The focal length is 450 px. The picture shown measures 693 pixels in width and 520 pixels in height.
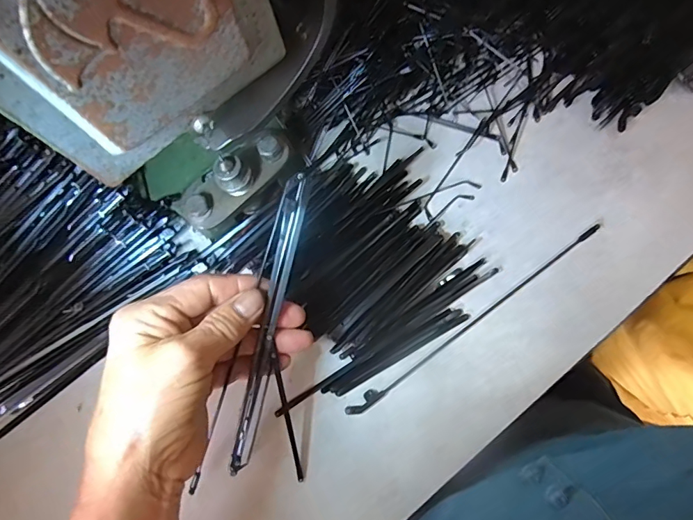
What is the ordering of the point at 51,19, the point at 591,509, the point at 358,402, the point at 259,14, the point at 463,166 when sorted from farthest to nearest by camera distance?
the point at 463,166
the point at 358,402
the point at 591,509
the point at 259,14
the point at 51,19

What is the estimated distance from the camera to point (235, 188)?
11.20 inches

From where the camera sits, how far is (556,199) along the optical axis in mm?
314

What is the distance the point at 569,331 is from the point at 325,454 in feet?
0.573

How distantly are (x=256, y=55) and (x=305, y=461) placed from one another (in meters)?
0.232

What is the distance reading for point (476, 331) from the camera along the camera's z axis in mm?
296

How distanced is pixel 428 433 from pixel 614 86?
0.268 m

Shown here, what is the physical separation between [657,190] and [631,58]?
92 mm

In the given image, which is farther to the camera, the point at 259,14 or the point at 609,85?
the point at 609,85

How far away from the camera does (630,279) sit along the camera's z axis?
0.295m

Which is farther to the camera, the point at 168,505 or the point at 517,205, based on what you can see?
the point at 517,205

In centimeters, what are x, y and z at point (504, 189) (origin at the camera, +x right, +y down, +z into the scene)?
(11.0, -4.9, 31.7)

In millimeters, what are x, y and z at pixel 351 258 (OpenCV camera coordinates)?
(3, -1, 306)

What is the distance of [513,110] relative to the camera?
1.071ft

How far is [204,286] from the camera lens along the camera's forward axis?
0.235m

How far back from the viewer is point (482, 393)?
0.287 meters

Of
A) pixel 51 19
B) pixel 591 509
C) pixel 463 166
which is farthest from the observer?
pixel 463 166

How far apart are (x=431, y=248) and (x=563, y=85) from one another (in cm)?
15.4

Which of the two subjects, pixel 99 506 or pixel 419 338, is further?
pixel 419 338

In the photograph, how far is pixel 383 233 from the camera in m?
0.310

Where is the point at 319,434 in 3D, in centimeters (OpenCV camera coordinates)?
(-1.7, 11.1, 28.7)

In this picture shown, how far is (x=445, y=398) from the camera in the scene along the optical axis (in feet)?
0.940

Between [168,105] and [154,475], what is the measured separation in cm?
15.0
